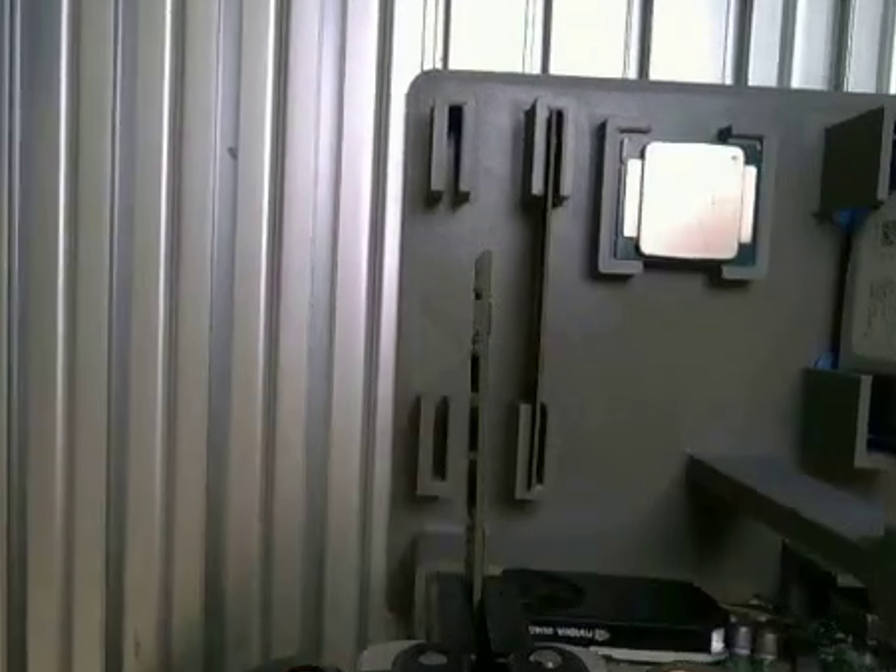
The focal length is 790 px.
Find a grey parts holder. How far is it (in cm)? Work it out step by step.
Pixel: (595, 374)
Edges: (400, 318), (830, 349)
Span in pixels = √((830 − 400)² + (349 − 318)²) = 431 px
True span ≈ 17.0 cm
Depth = focal length × true span ÷ span in pixels = 790 × 17.0 ÷ 431 = 31.2 cm
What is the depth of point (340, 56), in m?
0.303
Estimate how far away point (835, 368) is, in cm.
30.6
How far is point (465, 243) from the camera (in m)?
0.300
